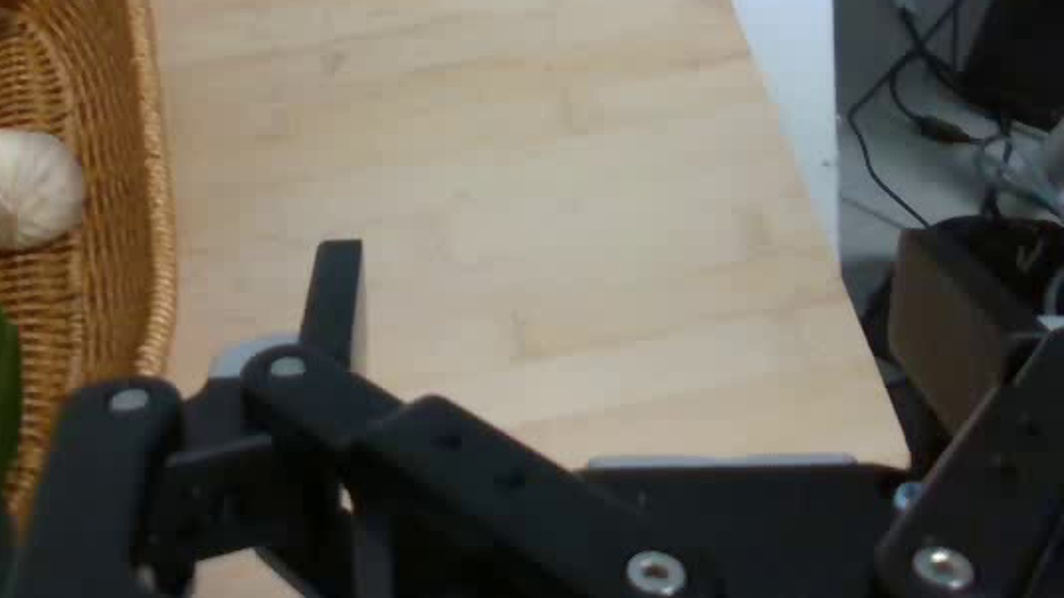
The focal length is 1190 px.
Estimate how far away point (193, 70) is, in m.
0.55
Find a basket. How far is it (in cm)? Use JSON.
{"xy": [70, 74], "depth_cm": 53.8}
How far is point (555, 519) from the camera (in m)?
0.10
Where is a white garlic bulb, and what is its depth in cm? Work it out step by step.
Pixel: (18, 183)
Opposite edges: (18, 129), (18, 250)
Size in pixels = 250 − 129 = 121 px
Actual size ≈ 4.8 cm
Depth = focal length × actual size ÷ size in pixels = 1190 × 4.8 ÷ 121 = 47.2 cm
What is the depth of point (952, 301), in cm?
16.5
